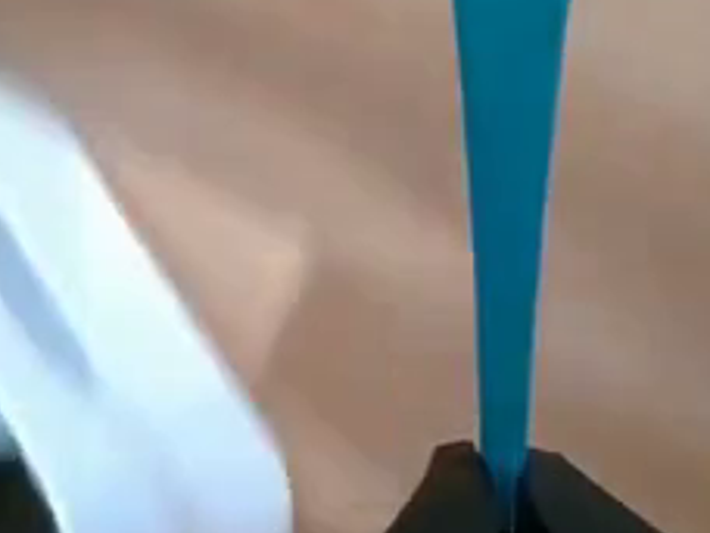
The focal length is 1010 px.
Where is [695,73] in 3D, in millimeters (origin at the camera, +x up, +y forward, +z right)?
(34, 177, 61)

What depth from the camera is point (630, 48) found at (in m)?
0.18

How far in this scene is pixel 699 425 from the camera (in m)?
0.17

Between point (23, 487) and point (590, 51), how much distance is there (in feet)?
0.48

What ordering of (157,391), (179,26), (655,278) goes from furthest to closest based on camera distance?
1. (179,26)
2. (157,391)
3. (655,278)

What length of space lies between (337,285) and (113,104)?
0.07m

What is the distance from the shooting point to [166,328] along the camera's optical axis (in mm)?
208

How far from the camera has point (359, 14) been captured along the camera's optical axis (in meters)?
0.20

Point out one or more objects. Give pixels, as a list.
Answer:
- teal handle (512, 98)

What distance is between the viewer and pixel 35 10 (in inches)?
9.16

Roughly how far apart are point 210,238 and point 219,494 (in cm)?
5.3

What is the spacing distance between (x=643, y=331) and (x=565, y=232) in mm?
23

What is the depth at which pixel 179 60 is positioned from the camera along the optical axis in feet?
0.71

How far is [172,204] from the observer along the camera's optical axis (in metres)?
0.22

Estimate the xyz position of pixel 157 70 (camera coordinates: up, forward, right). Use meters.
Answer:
(0.041, 0.220, -0.042)

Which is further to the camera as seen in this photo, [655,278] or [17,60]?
[17,60]

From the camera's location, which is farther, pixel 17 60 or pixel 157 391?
pixel 17 60

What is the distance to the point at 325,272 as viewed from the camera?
0.20 meters
